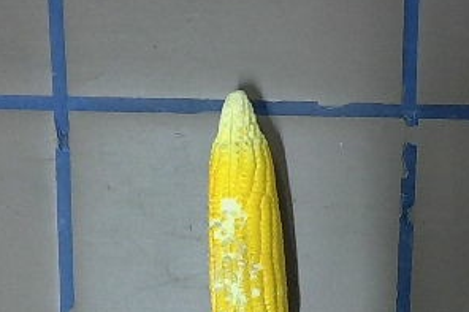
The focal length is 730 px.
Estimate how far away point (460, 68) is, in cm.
49.5
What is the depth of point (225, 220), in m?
0.471
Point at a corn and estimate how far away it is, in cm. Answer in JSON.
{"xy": [244, 211], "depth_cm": 47.0}
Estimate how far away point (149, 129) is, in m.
0.505
